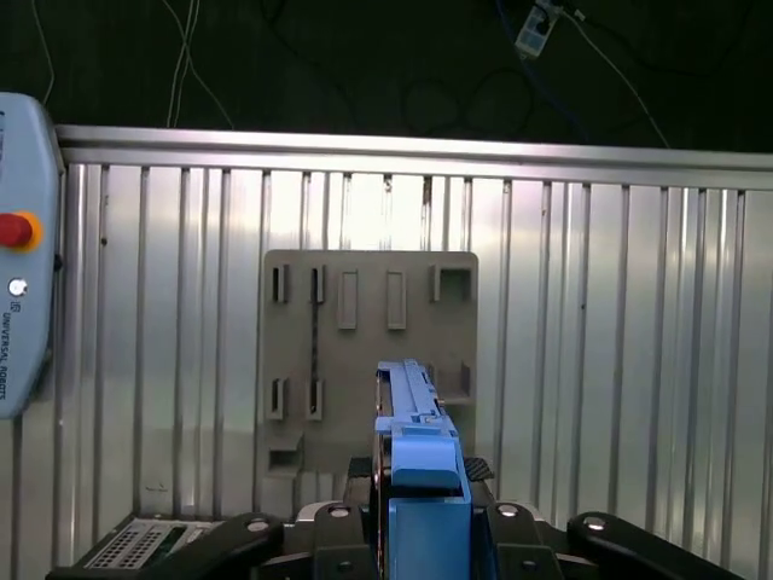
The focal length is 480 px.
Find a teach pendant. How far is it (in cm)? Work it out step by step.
Position in the image: (19, 254)
Edges: (31, 98), (31, 393)
Size in the image = 393 - 98 = 295 px
Actual size: about 27.0 cm
Distance from the camera = focal length * actual size / size in the image = 480 * 27.0 / 295 = 43.9 cm
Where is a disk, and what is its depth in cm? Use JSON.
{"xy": [411, 406], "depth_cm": 17.7}
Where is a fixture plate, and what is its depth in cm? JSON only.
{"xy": [368, 351], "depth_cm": 46.7}
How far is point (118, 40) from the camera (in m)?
1.307
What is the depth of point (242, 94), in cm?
131.6
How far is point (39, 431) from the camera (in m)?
0.473
